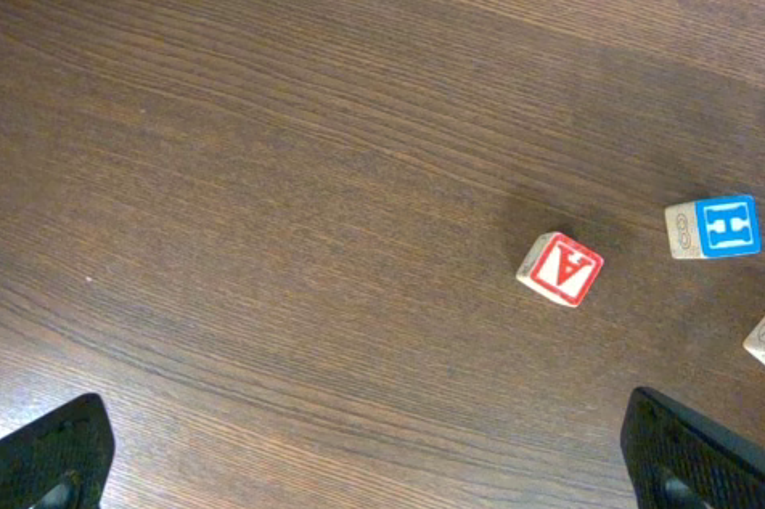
i wonder if the blue block at pixel (728, 219) is wider than 1.4 centimetres
Reply YES or NO.
=> YES
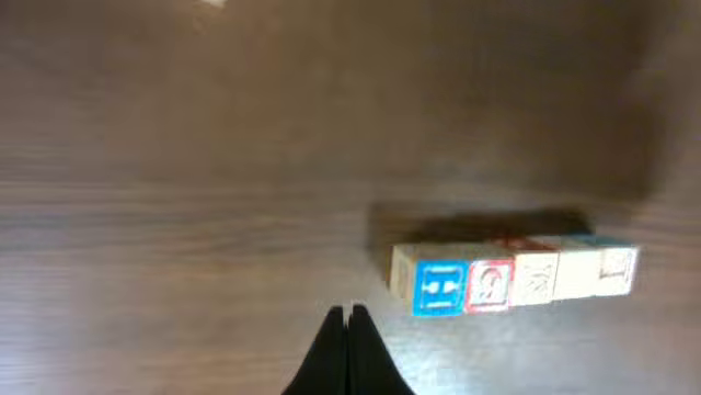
i wonder if the blue-faced block at pixel (441, 274) is wider than 6.8 centimetres
Reply YES or NO.
=> NO
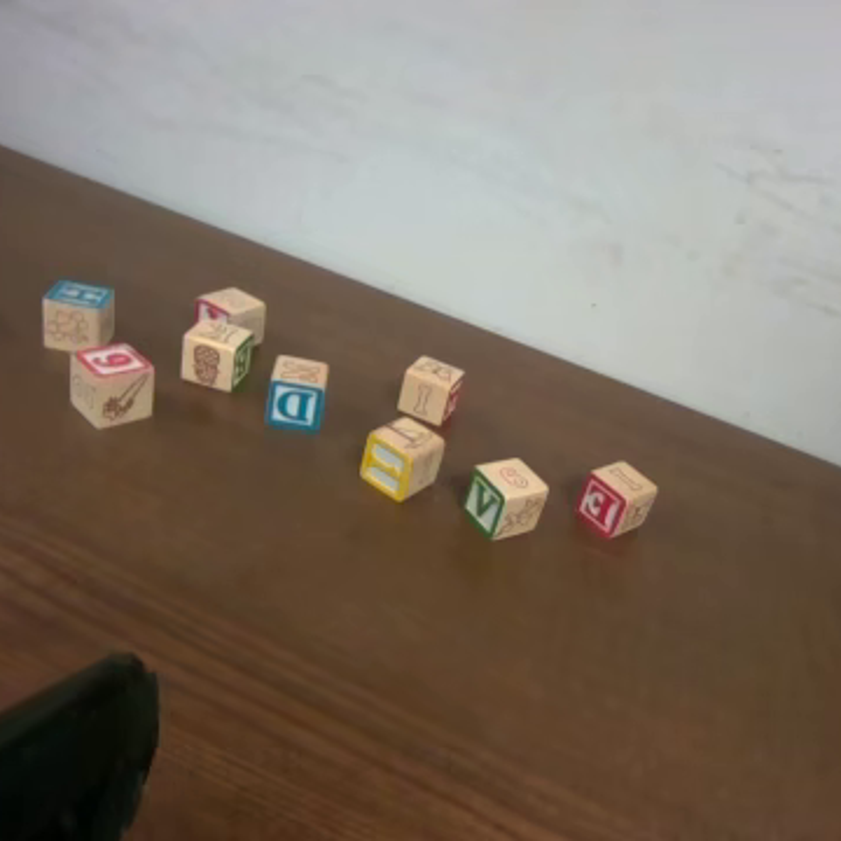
i wonder if the light-wood block at pixel (615, 501) is wider than 7 centimetres
Reply YES or NO.
=> NO
